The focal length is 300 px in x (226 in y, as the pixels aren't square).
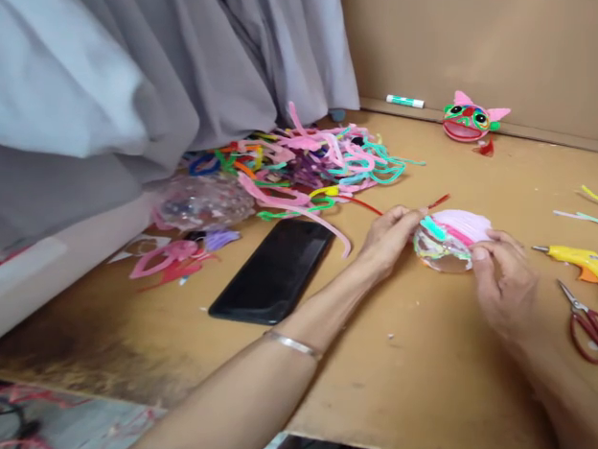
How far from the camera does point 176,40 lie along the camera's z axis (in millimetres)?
328

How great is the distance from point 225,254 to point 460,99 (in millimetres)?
572

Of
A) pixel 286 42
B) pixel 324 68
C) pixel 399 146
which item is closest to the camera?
pixel 286 42

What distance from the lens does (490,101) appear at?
59.4cm

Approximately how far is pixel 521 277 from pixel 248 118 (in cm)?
44.2

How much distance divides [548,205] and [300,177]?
1.423 ft

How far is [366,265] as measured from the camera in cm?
32.5

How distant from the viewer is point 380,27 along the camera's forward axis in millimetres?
603

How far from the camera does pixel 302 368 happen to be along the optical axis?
30.6cm

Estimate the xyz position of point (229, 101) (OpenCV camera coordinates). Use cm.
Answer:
(-8.4, -20.7, 42.7)

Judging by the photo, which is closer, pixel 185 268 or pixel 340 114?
pixel 185 268

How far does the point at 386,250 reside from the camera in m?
0.323

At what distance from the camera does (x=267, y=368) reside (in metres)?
0.295

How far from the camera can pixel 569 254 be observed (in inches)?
12.97

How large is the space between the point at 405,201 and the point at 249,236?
0.235 metres

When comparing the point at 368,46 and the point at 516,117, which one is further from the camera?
the point at 368,46

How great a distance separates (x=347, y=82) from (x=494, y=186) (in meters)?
0.394

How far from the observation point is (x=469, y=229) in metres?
0.307

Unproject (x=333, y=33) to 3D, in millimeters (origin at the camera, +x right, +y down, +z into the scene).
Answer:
(45, -428, 487)

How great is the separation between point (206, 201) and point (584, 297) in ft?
1.658

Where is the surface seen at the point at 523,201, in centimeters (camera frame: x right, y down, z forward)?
(38.3, -4.5, 43.8)

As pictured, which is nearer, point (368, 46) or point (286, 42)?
point (286, 42)

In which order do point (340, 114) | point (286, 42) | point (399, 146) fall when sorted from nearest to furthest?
point (286, 42)
point (399, 146)
point (340, 114)
